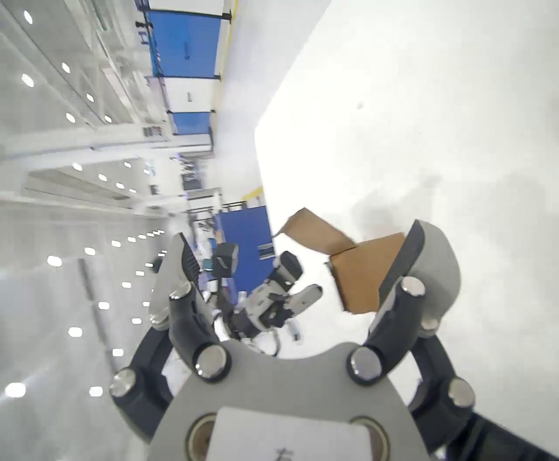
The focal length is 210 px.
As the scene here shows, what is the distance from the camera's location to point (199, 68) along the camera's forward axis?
3729 mm

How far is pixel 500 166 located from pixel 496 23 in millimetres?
124

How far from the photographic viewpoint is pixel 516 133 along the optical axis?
0.545ft

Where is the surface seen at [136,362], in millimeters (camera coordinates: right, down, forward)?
(-51, 48, 66)

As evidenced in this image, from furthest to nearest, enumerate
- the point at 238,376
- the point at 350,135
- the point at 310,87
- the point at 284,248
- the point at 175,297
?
the point at 284,248 > the point at 310,87 > the point at 350,135 > the point at 175,297 > the point at 238,376

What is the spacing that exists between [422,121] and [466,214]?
0.114 metres

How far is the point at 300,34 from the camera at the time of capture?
5.268 ft

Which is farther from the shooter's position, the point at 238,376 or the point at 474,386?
the point at 474,386

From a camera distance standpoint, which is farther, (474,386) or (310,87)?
(310,87)

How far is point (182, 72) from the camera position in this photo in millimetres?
3706

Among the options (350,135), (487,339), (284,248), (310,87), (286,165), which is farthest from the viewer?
(284,248)

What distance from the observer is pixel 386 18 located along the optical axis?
247 millimetres

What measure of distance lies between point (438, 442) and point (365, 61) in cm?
38.0

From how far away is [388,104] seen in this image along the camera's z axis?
27.1 centimetres

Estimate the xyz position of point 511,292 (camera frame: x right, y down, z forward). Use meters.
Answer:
(0.211, 0.067, 0.188)

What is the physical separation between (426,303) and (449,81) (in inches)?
9.63

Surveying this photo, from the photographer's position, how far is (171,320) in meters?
0.072

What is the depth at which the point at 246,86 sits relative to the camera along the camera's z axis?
9.659ft

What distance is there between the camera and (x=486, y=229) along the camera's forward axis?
7.88 inches

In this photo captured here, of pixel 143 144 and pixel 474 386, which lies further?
pixel 143 144

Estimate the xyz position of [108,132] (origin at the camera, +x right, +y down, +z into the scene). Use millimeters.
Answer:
(-3739, -1851, 4049)

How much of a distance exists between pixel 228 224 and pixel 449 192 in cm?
123.6

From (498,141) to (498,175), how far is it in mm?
30
